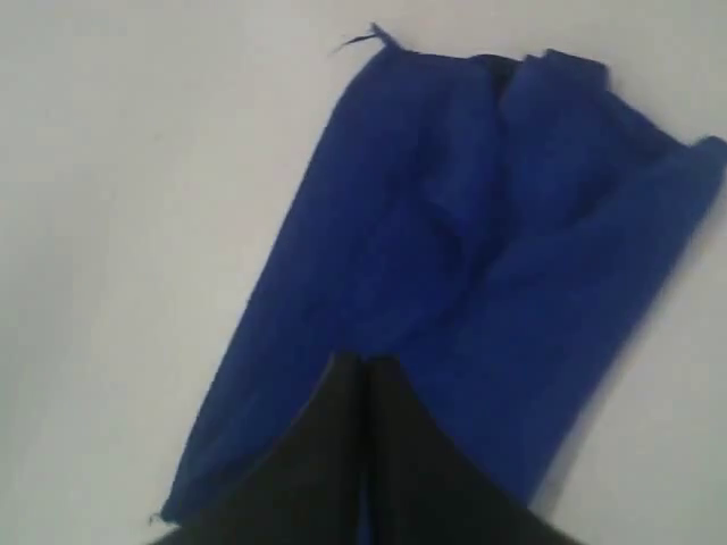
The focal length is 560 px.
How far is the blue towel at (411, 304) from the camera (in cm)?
29.0
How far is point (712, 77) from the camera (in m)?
0.287
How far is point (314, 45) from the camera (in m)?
0.378
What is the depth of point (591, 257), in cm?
25.8
